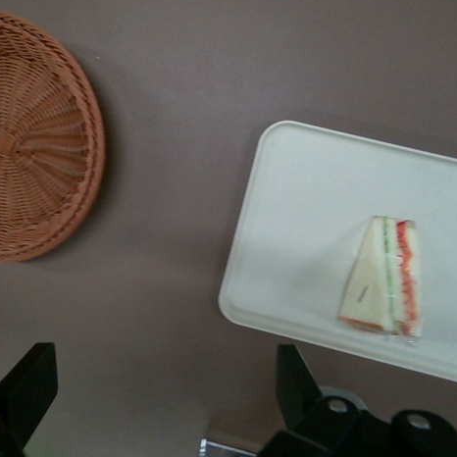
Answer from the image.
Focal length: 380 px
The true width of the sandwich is 79 mm.
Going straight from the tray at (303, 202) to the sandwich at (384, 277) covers 127 mm.
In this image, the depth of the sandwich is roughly 417 mm.
